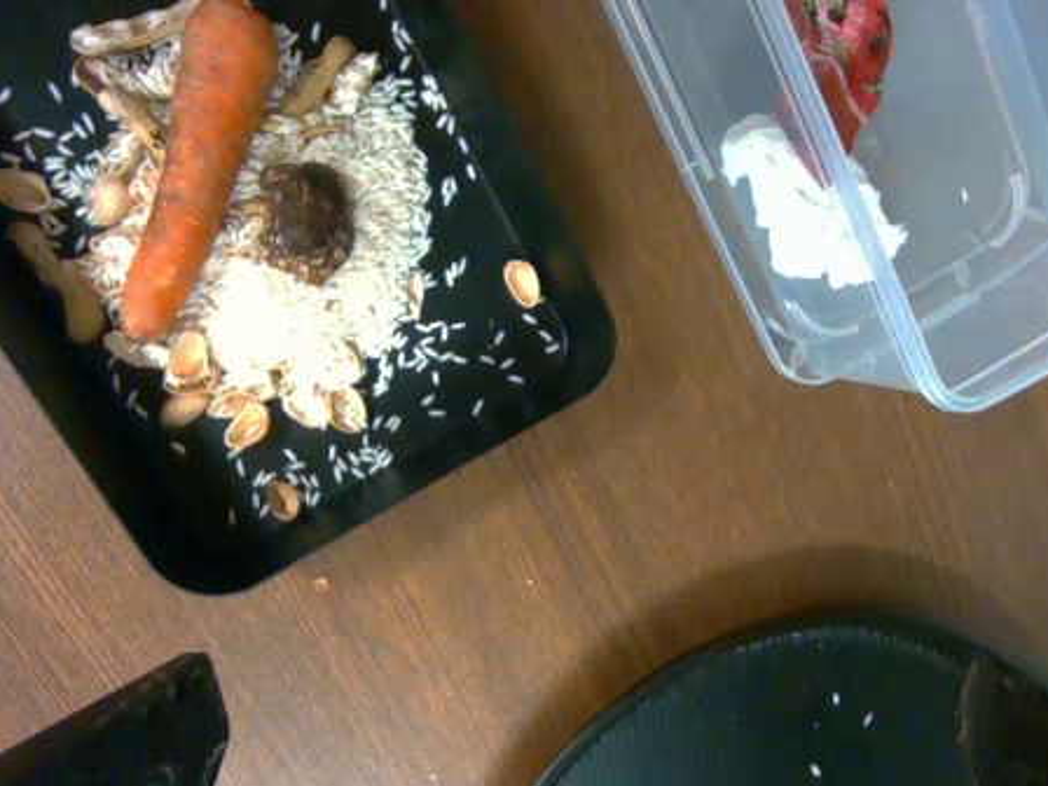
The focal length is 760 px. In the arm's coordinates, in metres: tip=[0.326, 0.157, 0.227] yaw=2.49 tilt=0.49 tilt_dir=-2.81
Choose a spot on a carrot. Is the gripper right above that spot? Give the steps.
Carrot: pixel (230, 54)
Spot straight below the gripper: (442, 476)
Error right in the image ≈ -0.073 m
Error up in the image ≈ 0.149 m
Image right, in the arm's axes = (cos(yaw), sin(yaw)) = (cos(2.49), sin(2.49)) = (-0.795, 0.606)
Image up, in the arm's axes = (-sin(yaw), cos(yaw)) = (-0.606, -0.795)
Move = error right × image right + error up × image up = -0.073 × (-0.795, 0.606) + 0.149 × (-0.606, -0.795) = (-0.032, -0.163) m
New position = tip + move = (0.326, 0.157) + (-0.032, -0.163) = (0.294, -0.006) m
Distance to move = √((-0.032)² + (-0.163)²) = 0.166 m
Lined up (within 0.02 m)? 0.166 ≥ 0.02, so no
